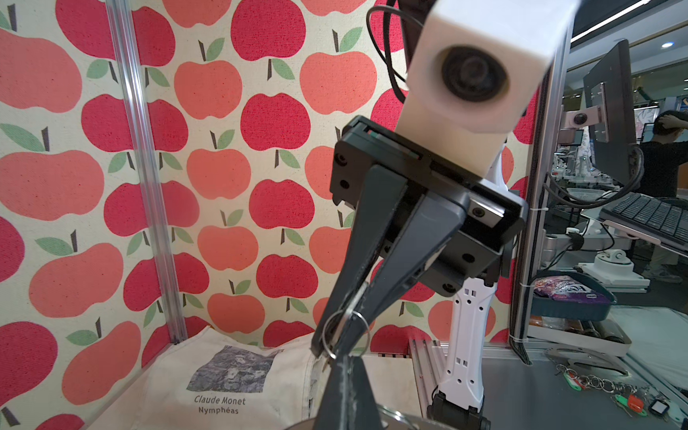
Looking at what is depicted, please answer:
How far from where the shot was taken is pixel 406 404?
59.7 centimetres

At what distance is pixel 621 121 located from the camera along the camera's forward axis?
17.83 inches

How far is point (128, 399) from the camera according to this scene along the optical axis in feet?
2.060

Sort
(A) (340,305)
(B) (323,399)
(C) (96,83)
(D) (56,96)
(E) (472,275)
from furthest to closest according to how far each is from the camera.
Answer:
(C) (96,83) > (D) (56,96) > (E) (472,275) > (A) (340,305) > (B) (323,399)

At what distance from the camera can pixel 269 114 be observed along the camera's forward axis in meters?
0.693

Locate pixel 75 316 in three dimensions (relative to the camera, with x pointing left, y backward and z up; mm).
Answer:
(590, -592, -208)

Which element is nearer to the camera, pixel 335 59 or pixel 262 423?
pixel 262 423

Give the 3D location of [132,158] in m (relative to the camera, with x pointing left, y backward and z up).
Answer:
(0.570, -0.728, 0.143)

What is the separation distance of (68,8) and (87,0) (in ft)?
0.173

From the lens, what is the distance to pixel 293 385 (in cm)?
55.1

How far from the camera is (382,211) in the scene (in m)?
0.124

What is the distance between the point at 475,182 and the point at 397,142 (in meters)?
0.045

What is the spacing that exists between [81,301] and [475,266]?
822 millimetres

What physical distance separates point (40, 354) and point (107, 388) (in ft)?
0.606

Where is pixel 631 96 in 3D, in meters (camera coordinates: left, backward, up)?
(-0.455, -0.416, 0.175)

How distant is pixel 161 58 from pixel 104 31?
121 millimetres

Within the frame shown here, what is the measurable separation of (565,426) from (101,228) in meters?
1.107

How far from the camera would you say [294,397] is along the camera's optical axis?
54.3 cm

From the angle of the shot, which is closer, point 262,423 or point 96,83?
point 262,423

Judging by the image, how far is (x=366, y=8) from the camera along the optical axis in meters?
0.613

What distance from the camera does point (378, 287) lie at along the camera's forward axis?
0.112m

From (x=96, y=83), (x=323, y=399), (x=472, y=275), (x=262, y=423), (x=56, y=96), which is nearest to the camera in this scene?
(x=323, y=399)

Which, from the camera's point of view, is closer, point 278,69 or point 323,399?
point 323,399
